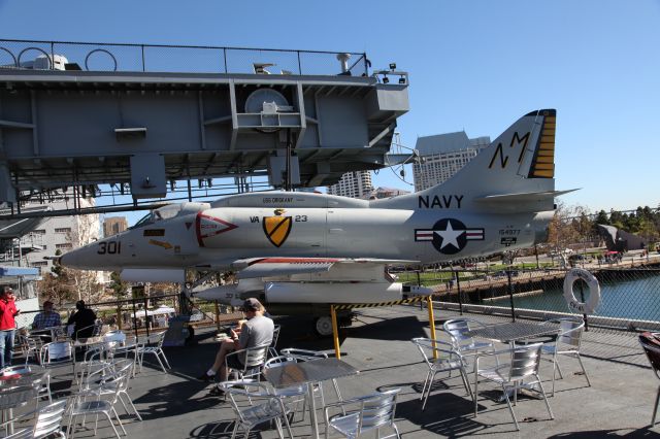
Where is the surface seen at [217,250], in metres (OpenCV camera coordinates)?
(-3.10, 0.86, 12.13)

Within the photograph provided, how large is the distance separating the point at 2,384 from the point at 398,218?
9.33 m

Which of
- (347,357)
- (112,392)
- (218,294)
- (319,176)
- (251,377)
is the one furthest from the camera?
(319,176)

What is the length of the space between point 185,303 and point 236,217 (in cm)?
356

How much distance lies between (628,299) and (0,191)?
42.5 m

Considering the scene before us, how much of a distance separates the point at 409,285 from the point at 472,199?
147 inches

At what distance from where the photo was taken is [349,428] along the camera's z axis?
13.0 ft

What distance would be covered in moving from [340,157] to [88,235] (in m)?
41.5

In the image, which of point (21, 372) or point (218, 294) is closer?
point (21, 372)

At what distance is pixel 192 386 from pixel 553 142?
39.9 feet

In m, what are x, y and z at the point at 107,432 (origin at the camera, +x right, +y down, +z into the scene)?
(-3.02, 2.90, 6.01)

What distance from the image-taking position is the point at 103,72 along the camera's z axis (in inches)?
525

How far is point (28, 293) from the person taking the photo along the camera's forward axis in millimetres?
34625

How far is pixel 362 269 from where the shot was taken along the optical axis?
10969 millimetres

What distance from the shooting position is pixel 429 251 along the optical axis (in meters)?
12.5

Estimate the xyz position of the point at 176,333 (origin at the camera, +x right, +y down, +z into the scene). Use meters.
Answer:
(-4.19, 3.12, 12.09)

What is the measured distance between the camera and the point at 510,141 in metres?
13.4

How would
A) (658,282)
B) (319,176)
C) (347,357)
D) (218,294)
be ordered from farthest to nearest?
1. (658,282)
2. (319,176)
3. (218,294)
4. (347,357)

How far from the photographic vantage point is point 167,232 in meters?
12.3

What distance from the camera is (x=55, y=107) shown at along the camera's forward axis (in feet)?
45.1

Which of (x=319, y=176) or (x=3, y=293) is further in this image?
(x=319, y=176)

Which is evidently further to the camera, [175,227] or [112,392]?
[175,227]

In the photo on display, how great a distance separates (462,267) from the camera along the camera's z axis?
60062mm
